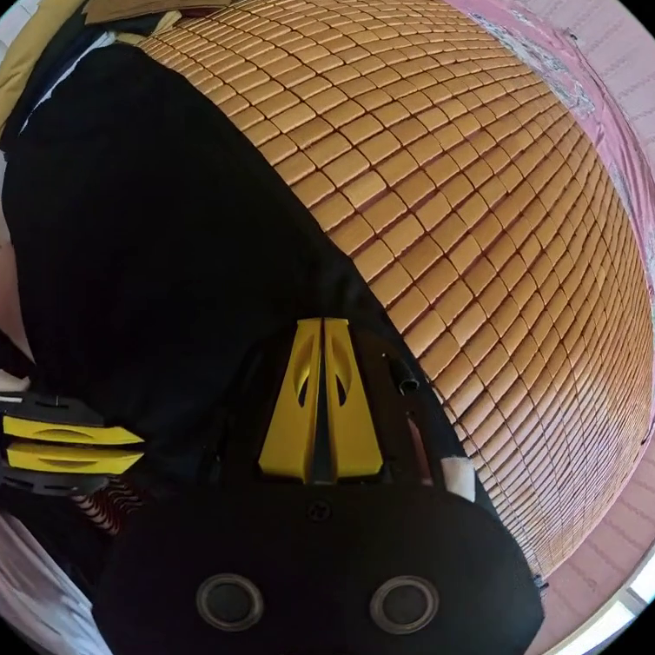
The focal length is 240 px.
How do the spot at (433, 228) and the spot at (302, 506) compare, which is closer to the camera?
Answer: The spot at (302, 506)
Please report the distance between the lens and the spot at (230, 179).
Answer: ~158 millimetres
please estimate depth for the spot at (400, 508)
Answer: ~45 millimetres
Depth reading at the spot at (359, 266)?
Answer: ~177 millimetres
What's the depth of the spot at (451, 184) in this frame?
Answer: ~182 millimetres
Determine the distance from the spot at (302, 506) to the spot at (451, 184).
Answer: ~246 millimetres
